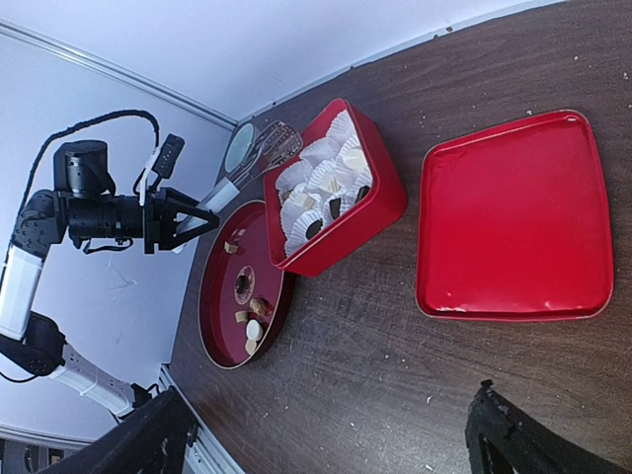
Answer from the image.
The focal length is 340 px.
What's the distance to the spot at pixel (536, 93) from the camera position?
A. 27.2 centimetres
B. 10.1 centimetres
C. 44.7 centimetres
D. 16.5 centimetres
A
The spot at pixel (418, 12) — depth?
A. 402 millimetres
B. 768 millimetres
A
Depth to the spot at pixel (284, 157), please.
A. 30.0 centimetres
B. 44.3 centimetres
B
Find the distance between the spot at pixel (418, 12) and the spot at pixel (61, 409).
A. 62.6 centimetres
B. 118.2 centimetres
B
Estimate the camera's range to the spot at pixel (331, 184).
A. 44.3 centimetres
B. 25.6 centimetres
A
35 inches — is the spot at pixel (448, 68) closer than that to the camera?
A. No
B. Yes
B
